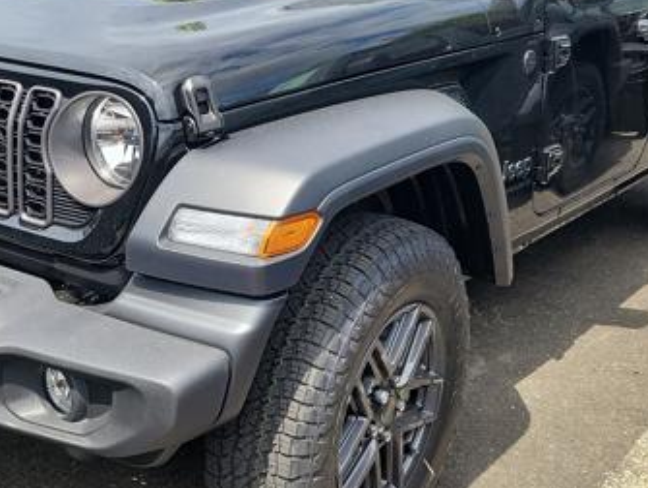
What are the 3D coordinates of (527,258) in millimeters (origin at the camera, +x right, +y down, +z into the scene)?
(944, 62, 4775)

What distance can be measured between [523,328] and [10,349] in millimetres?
2487

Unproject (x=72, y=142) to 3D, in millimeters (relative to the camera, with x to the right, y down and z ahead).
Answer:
(-548, -220, 2124)

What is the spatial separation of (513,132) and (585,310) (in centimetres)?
137

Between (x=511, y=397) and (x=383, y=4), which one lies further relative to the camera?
(x=511, y=397)

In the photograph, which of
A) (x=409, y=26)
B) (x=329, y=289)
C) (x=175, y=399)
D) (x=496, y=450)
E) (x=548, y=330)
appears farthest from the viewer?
(x=548, y=330)

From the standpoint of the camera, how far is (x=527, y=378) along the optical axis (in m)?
3.63

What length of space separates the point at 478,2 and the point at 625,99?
1.07 m

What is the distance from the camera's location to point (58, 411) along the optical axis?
2042mm

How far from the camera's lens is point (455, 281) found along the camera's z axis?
2575mm

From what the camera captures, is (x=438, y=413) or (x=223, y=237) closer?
(x=223, y=237)

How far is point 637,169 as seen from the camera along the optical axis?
161 inches

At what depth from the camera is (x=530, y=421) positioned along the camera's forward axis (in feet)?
11.0

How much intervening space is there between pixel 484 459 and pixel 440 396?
1.72ft

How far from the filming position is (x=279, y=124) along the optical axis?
2248 millimetres

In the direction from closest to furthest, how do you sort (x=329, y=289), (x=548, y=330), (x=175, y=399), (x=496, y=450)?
(x=175, y=399) → (x=329, y=289) → (x=496, y=450) → (x=548, y=330)

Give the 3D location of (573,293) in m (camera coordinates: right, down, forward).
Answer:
(1.06, 0.20, 4.38)

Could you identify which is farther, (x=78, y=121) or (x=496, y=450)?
(x=496, y=450)

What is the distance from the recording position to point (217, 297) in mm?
2025

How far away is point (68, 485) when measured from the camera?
286cm

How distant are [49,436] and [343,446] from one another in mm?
714

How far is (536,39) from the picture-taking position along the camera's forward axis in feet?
10.3

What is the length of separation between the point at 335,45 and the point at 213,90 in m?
0.43
